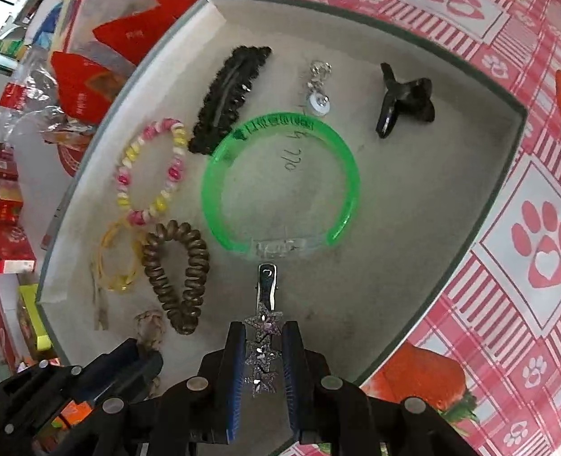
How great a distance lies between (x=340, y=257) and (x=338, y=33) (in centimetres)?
12.2

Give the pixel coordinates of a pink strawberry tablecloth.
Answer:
(538, 247)

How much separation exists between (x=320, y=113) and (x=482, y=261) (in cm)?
10.7

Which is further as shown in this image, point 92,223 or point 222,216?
point 92,223

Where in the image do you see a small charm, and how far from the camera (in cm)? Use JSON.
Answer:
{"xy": [318, 99], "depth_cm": 13.1}

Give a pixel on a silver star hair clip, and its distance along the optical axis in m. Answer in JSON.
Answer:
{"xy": [264, 315], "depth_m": 0.126}

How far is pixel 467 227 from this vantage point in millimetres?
87

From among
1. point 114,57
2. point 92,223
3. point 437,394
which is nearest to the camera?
point 437,394

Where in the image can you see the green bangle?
(278, 189)

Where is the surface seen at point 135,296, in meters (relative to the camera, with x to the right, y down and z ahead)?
(-0.095, 0.043, 0.159)

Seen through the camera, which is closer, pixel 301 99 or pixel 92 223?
pixel 301 99

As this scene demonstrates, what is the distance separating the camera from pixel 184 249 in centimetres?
14.6

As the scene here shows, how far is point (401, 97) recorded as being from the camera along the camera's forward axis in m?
0.11

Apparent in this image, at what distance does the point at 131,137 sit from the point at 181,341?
14.8cm

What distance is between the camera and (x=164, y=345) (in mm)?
147

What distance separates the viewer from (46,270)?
16.3cm

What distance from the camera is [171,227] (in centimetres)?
14.0

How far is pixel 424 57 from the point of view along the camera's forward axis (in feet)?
0.33

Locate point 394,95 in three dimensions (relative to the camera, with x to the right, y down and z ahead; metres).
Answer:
(0.053, -0.063, 0.112)

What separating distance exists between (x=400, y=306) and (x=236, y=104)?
13.4cm

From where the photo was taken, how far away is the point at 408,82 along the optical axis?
10.8cm
